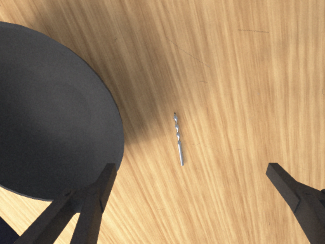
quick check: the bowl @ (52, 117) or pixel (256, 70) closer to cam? Pixel (256, 70), by the look of it.
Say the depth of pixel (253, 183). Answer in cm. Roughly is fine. Around 22 centimeters.
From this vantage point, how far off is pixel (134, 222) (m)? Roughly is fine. Roughly 0.26 meters.
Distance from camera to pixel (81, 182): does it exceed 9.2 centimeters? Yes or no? yes
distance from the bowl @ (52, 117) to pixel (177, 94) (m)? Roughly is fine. About 0.14 meters.
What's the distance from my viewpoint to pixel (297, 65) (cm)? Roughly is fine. I'd estimate 16 centimeters.
